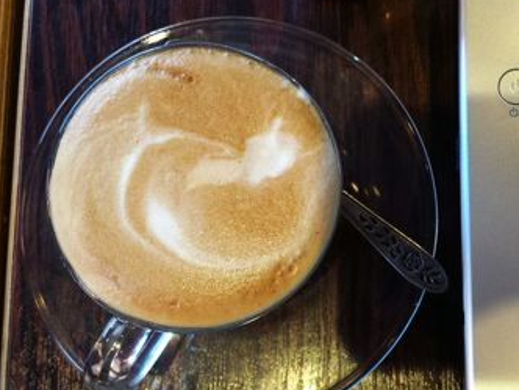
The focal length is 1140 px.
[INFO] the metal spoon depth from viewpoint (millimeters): 410
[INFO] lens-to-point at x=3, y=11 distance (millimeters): 423
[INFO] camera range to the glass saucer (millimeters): 409
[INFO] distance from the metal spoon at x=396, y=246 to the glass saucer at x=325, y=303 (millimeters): 32
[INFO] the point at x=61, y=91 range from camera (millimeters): 420
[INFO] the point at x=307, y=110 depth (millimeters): 398
